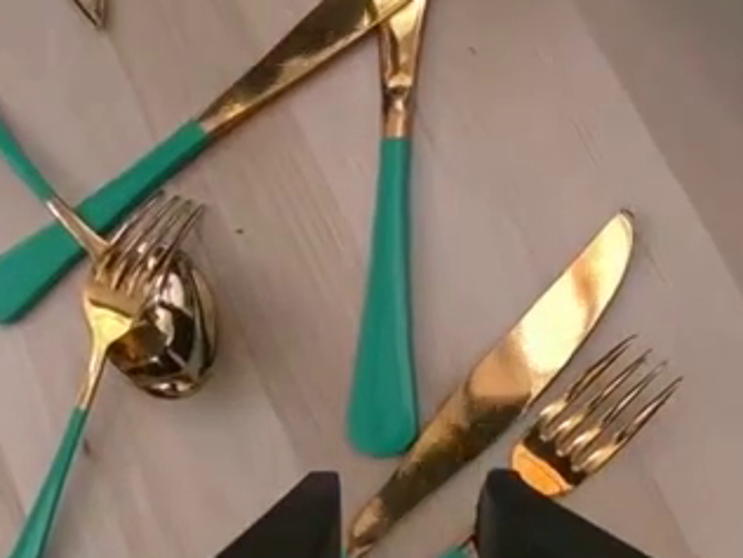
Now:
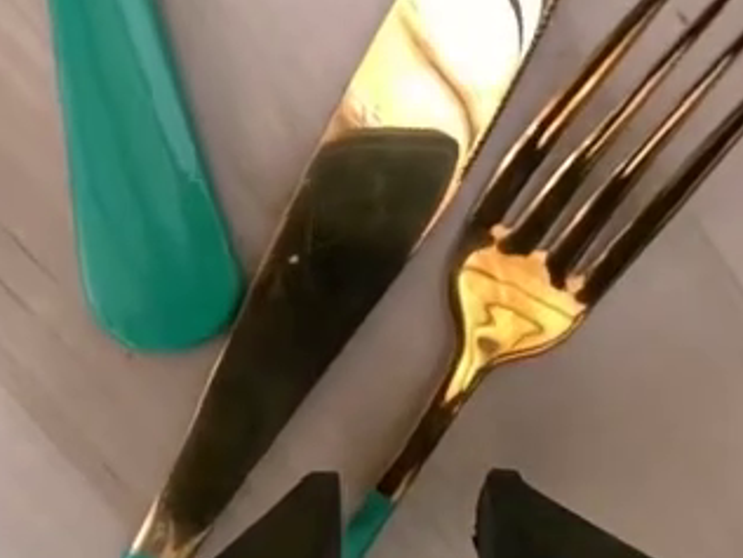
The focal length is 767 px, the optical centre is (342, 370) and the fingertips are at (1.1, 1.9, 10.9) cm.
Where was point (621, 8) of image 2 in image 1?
[597, 358]
